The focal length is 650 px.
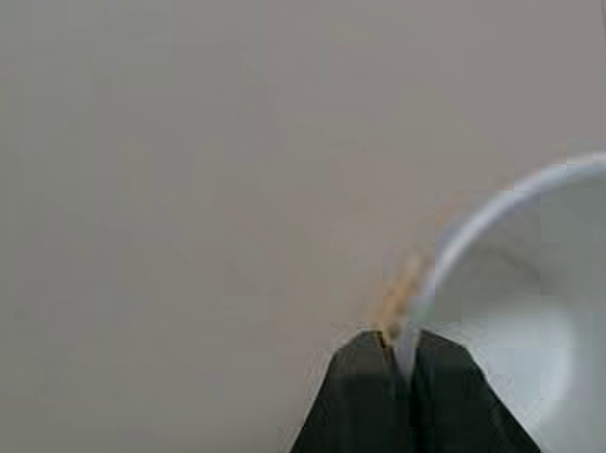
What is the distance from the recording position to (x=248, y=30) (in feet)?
0.540

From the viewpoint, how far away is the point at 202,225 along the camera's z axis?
16.1 centimetres

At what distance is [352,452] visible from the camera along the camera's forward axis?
0.063m

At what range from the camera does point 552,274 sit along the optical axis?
0.131 metres

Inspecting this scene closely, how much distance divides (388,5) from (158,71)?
0.218 feet

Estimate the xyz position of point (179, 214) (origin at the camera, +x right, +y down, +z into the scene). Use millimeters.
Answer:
(-30, -3, 159)

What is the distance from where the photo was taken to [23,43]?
5.63 inches

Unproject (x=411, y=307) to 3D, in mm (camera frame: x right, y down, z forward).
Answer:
(15, 11, 91)

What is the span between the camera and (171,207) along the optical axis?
0.158m

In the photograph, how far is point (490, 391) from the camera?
0.073 meters

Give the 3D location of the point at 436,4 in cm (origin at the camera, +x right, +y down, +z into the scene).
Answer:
(3.8, -6.3, 18.6)

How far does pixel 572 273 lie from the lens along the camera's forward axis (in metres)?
0.126

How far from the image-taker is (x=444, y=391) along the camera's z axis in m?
0.071
